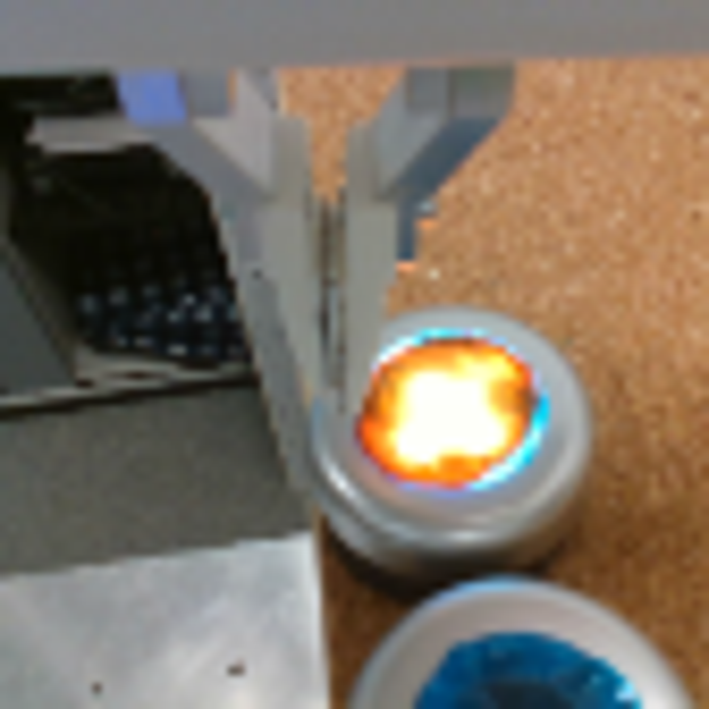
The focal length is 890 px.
Q1. Find the red light. Give the pixel, then the depth in inches.
A1. (451, 409), 8.0 in

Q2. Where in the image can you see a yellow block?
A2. I don't see the yellow block anywhere in the frame.

